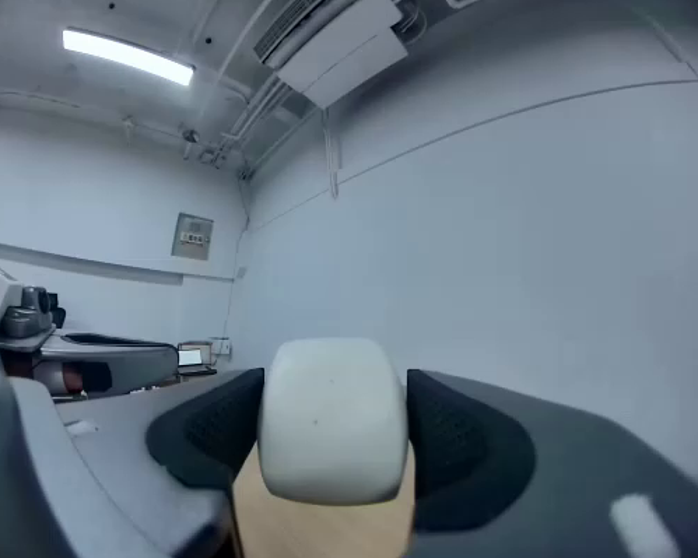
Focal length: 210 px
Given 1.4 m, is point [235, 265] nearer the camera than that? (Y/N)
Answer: N.
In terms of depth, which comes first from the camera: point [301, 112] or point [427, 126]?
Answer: Point [427, 126] is nearer.
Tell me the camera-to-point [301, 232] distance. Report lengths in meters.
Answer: Roughly 1.67 m from the viewpoint.
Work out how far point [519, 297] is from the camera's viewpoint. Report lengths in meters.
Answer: The camera is 0.73 m from point [519, 297].
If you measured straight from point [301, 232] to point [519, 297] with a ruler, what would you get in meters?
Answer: Around 1.50 m, point to point.
